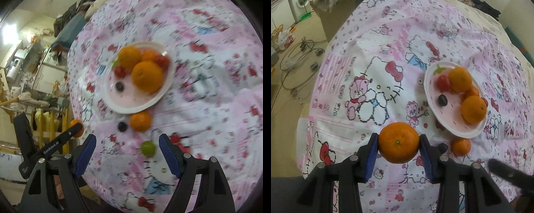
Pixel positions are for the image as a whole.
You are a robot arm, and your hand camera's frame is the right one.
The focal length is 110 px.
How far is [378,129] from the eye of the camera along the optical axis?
0.178 m

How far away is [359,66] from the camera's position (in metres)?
0.206

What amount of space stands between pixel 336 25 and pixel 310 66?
458mm

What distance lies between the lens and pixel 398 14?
299 millimetres

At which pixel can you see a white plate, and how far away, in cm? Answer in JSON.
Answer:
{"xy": [458, 131], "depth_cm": 21.0}

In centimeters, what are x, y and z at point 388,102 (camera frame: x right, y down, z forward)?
(-2.4, -0.7, 20.4)

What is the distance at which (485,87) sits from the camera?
0.974 feet

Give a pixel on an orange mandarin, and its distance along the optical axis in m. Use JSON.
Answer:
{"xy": [398, 142], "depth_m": 0.102}

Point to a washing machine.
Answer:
(299, 2)

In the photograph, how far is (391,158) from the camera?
0.333ft

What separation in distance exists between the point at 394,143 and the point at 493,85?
1.377ft

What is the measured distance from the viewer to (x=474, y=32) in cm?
35.5

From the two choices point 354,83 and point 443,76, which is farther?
point 443,76

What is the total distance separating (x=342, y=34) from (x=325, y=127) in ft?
0.749

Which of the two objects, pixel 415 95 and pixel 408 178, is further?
pixel 415 95

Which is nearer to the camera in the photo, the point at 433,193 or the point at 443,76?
the point at 433,193

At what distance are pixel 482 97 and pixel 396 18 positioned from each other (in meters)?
0.362

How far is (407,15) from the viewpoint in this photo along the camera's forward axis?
0.315 metres

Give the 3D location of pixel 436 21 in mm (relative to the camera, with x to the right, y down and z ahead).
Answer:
(123, -297, 304)

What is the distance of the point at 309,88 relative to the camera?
2.152ft
